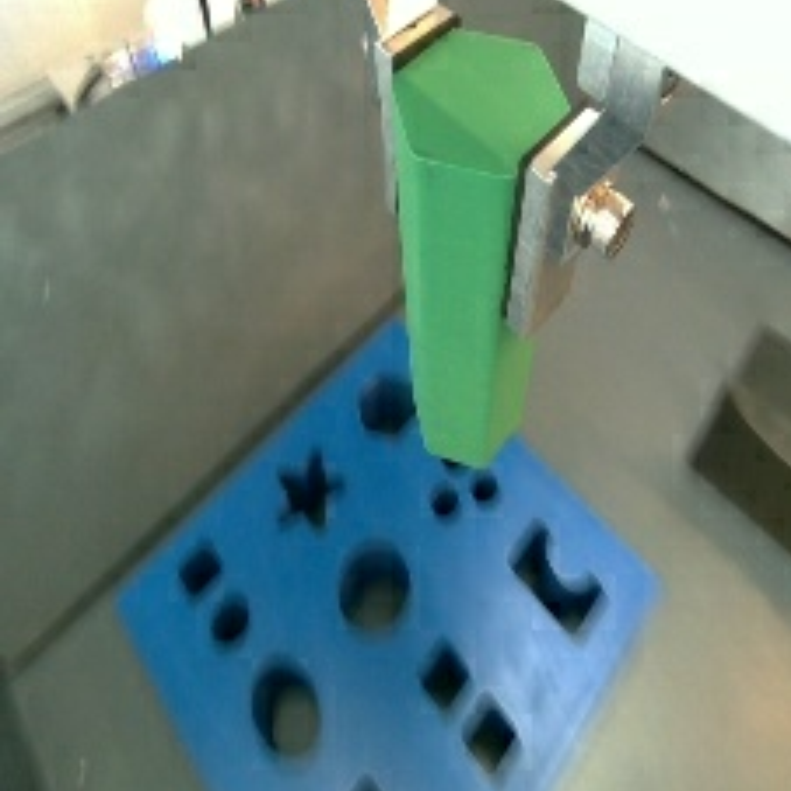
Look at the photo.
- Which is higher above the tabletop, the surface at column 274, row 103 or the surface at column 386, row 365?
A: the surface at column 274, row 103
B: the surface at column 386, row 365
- A: the surface at column 274, row 103
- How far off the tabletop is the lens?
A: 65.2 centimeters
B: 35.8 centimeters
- B: 35.8 centimeters
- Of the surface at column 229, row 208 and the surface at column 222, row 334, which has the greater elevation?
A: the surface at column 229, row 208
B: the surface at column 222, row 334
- A: the surface at column 229, row 208
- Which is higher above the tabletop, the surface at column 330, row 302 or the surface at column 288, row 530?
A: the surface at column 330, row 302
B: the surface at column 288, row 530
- B: the surface at column 288, row 530
